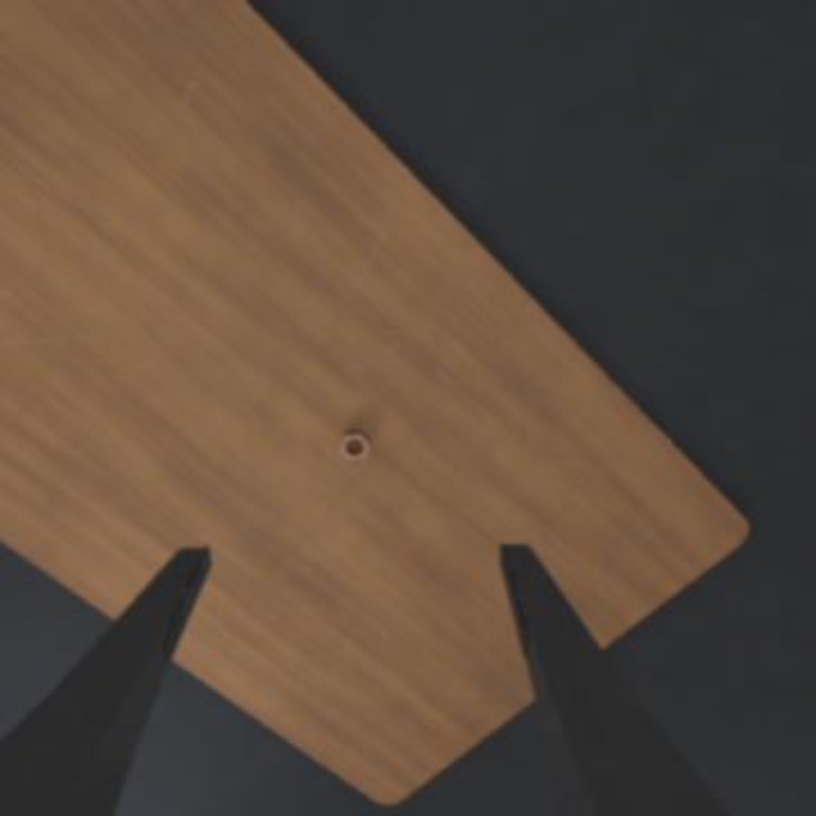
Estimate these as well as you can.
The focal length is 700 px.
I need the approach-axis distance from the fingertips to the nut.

8.2 cm

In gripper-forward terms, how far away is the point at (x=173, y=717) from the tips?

8.7 cm

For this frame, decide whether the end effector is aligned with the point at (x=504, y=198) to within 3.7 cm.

no

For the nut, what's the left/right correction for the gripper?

left 0.4 cm

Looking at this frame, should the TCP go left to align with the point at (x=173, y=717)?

yes

